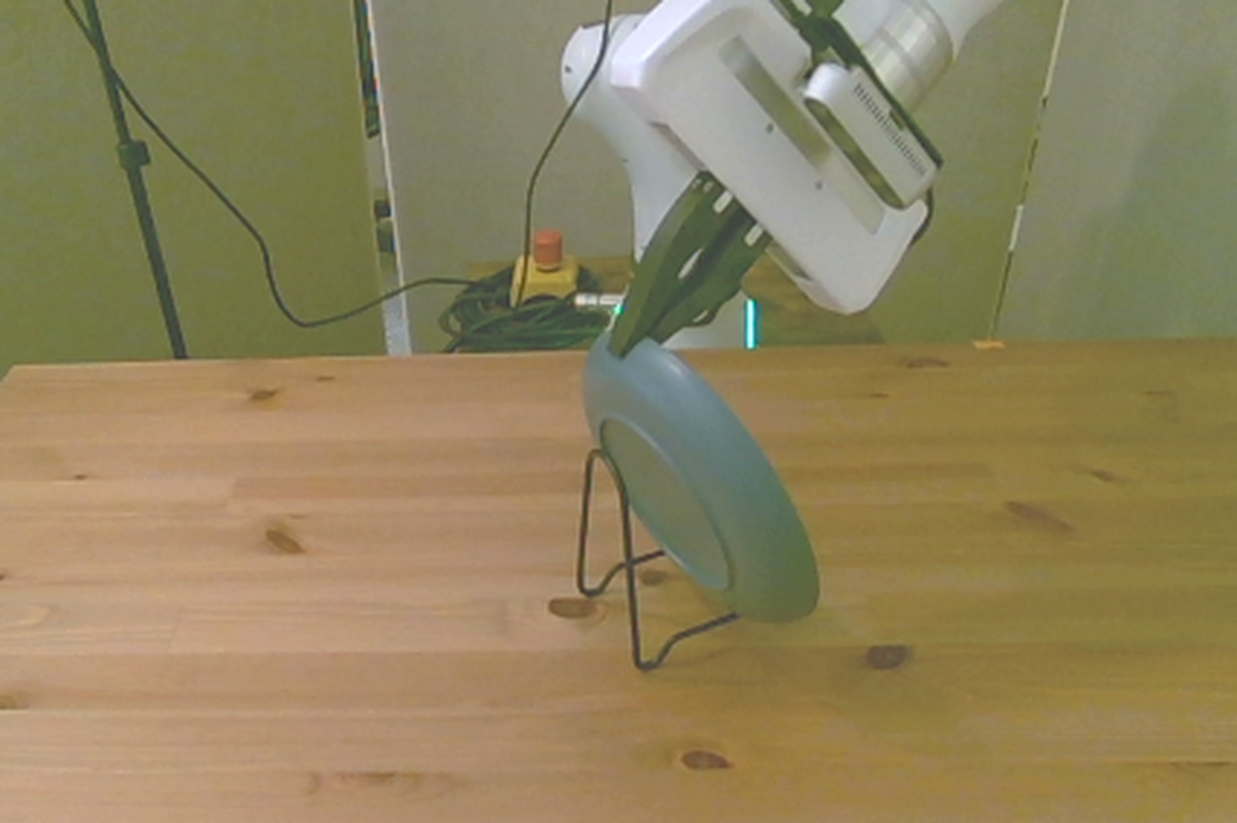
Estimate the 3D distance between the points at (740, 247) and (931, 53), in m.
0.131
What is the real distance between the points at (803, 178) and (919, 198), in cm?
7.8
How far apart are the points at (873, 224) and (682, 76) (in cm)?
14.5
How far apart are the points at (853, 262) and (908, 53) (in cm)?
11.0
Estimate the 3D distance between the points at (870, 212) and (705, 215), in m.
0.100
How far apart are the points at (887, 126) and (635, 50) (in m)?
0.143
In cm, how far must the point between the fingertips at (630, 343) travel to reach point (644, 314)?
2.1
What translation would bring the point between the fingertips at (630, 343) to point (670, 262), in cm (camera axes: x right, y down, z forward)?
1.9, -4.0, -1.5
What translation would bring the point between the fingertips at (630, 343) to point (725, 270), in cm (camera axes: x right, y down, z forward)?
5.0, -3.8, -0.5
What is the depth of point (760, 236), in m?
0.594
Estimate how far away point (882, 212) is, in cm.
61.4
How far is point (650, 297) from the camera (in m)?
0.585
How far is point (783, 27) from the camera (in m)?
0.544
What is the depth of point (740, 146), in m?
0.565
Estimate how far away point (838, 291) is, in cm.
61.8
